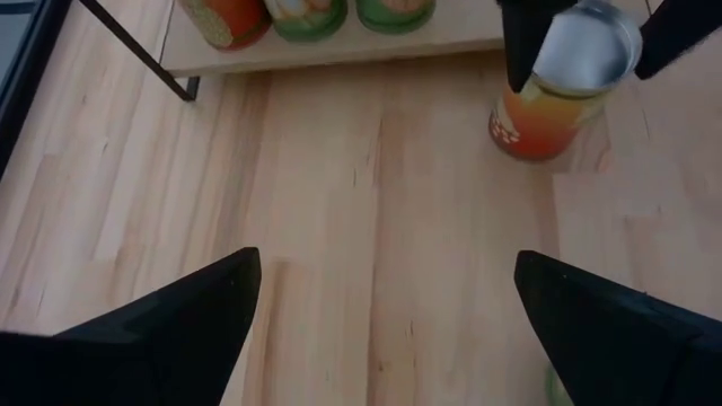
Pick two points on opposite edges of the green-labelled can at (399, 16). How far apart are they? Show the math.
Real size ≈ 5.8 cm
Endpoints: (359, 16), (430, 16)
Size in pixels = 430 − 359 = 71 px
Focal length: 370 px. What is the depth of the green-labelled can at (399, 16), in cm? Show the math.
Depth = focal length × real size ÷ size in pixels = 370 × 5.8 ÷ 71 = 30.2 cm
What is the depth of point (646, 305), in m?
0.072
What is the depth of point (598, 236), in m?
0.270
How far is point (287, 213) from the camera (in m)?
0.312
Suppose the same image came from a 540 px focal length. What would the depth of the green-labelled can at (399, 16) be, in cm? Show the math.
Depth = focal length × real size ÷ size in pixels = 540 × 5.8 ÷ 71 = 44.1 cm
